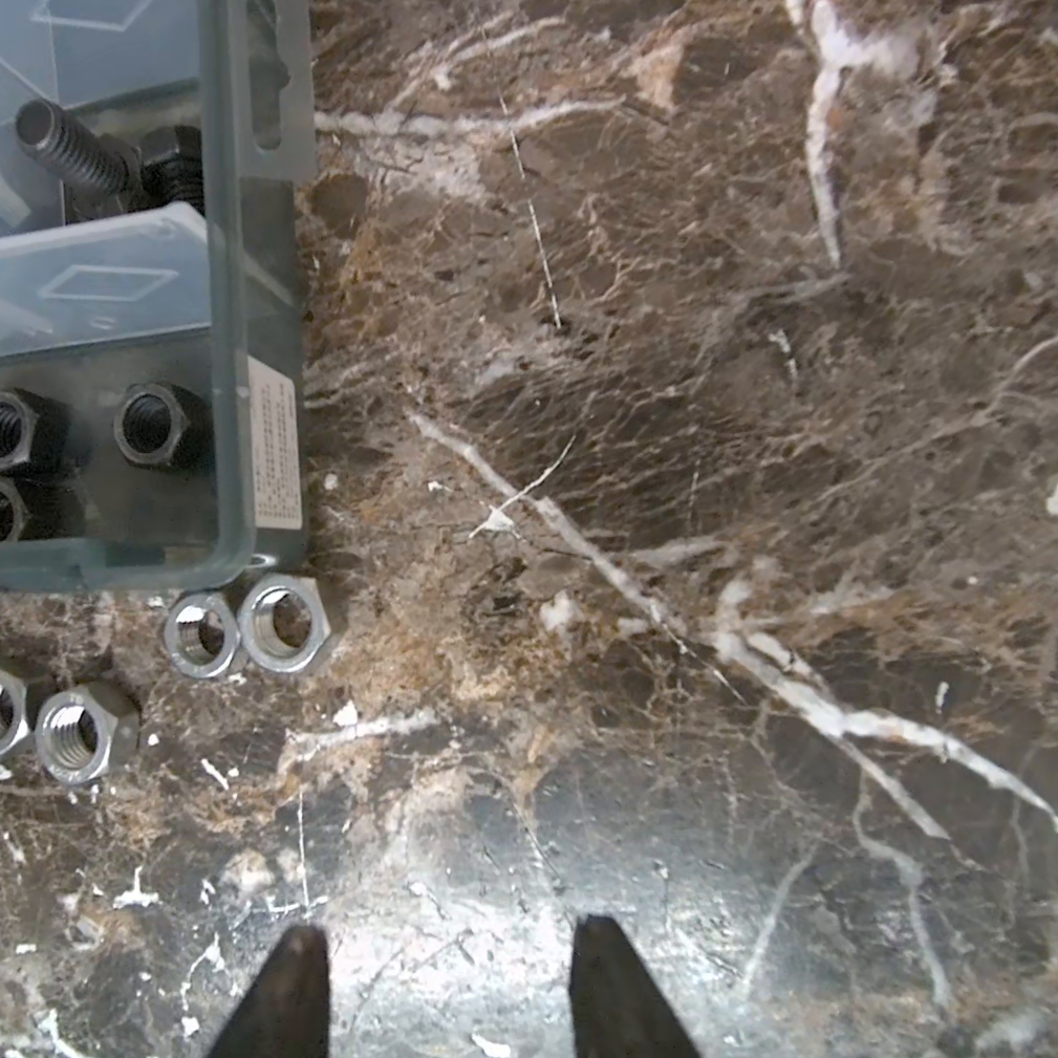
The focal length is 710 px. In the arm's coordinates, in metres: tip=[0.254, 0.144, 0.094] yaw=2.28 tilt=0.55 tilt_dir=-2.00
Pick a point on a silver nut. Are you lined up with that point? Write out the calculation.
Silver nut: pixel (86, 730)
Spot straight below the gripper: (530, 780)
Error right in the picture ≈ -0.130 m
Error up in the picture ≈ 0.006 m
Picture right, in the arm's axes = (cos(yaw), sin(yaw)) = (cos(2.28), sin(2.28)) = (-0.651, 0.759)
Picture up, in the arm's axes = (-sin(yaw), cos(yaw)) = (-0.759, -0.651)
Move = error right · picture right + error up · picture up = -0.130 · (-0.651, 0.759) + 0.006 · (-0.759, -0.651) = (0.080, -0.103) m
New position = tip + move = (0.254, 0.144) + (0.080, -0.103) = (0.334, 0.041) m
Distance to move = √(0.080² + (-0.103)²) = 0.130 m
Lined up (within 0.02 m)? 0.130 ≥ 0.02, so no
